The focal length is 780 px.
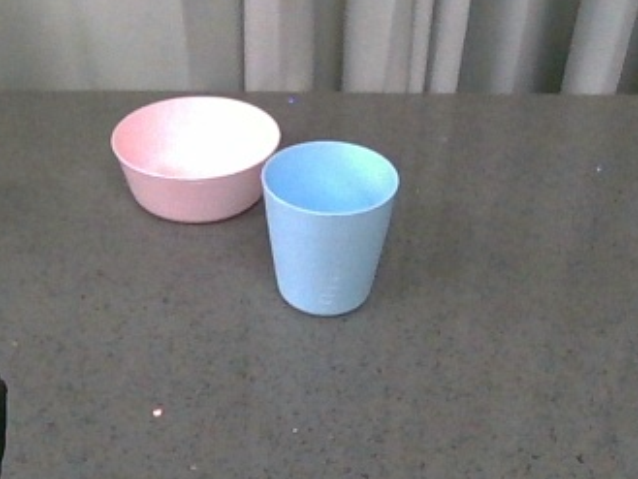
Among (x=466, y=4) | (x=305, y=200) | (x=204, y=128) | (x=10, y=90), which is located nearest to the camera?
(x=305, y=200)

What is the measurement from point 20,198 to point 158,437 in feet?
0.83

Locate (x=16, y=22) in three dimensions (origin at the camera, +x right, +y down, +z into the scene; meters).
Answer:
(-0.281, -0.202, 0.690)

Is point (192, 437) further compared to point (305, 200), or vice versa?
point (305, 200)

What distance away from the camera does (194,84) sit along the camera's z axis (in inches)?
28.37

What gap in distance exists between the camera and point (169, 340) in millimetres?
442

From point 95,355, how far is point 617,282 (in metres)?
0.33

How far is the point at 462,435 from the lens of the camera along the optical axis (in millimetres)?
398

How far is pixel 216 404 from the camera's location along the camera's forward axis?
15.93 inches

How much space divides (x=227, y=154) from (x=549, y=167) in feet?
0.83

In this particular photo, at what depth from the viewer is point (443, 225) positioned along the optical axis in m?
0.55

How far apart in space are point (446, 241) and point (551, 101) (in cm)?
26.1

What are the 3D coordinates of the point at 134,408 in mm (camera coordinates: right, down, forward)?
(-96, 88, 399)

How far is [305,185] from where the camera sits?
47.3cm

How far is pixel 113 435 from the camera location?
384 mm

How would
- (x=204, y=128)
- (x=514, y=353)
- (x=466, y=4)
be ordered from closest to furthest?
(x=514, y=353)
(x=204, y=128)
(x=466, y=4)

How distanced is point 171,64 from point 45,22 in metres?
0.12

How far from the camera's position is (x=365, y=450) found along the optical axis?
38.6cm

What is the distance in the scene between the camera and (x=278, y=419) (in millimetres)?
399

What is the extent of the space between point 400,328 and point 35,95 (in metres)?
0.43

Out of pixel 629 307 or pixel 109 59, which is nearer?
pixel 629 307

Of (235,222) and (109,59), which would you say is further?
(109,59)

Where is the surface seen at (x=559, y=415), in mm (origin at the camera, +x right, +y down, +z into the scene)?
(123, 91, 412)
